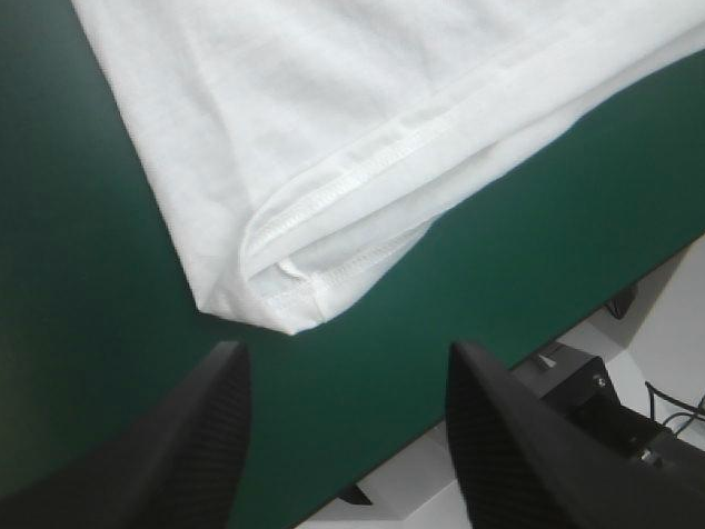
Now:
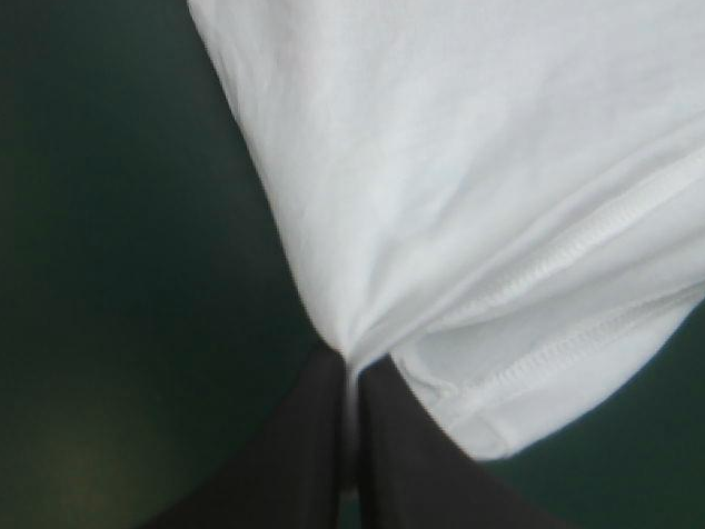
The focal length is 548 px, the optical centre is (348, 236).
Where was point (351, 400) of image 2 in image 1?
on the gripper
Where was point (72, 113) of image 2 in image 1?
out of view
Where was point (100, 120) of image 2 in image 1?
out of view
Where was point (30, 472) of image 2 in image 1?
out of view
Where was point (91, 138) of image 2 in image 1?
out of view
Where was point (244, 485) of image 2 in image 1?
on the gripper
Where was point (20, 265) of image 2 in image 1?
out of view
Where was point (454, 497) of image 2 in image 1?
on the gripper
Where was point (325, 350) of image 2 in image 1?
on the gripper
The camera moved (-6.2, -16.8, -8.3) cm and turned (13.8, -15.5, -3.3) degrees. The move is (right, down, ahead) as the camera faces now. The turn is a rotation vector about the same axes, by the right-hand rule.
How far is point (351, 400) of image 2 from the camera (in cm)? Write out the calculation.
Same point in image 1: it moves with the camera, so can't triangulate
Estimated depth ≈ 10.6 cm
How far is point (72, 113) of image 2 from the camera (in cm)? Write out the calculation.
Same point in image 1: out of view, so can't triangulate
Estimated depth ≈ 32.8 cm
